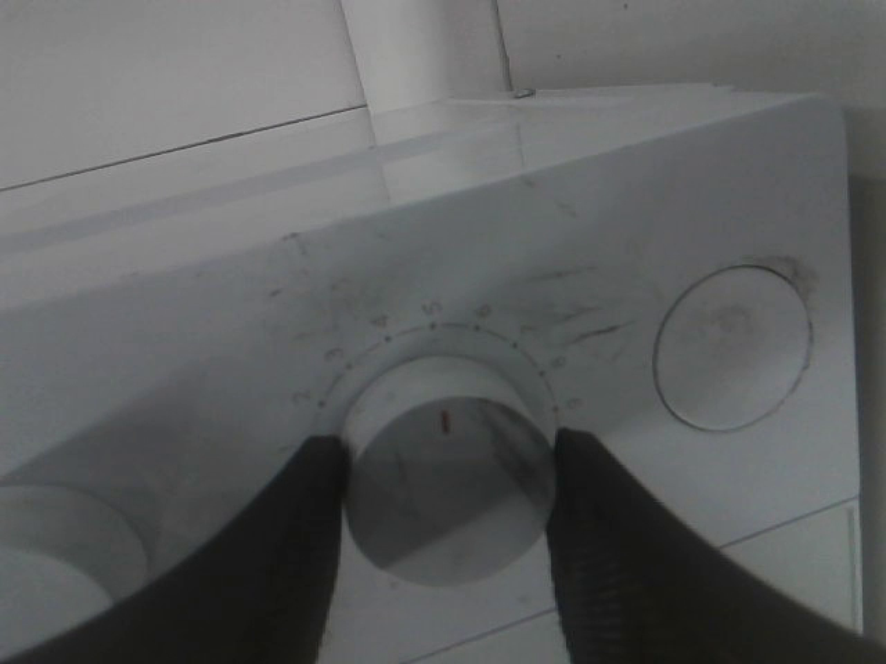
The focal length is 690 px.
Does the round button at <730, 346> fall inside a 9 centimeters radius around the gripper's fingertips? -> Yes
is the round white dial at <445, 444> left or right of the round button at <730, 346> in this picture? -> Left
